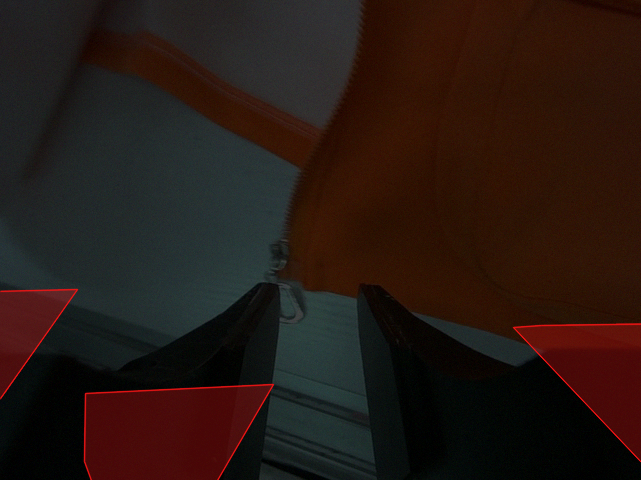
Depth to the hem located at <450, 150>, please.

Approximately 16 cm

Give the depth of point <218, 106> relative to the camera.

Approximately 20 cm

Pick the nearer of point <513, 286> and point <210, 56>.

Point <513, 286>

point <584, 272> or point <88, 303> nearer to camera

Point <584, 272>

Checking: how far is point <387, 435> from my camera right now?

Approximately 9 cm

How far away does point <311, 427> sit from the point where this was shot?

Approximately 22 cm

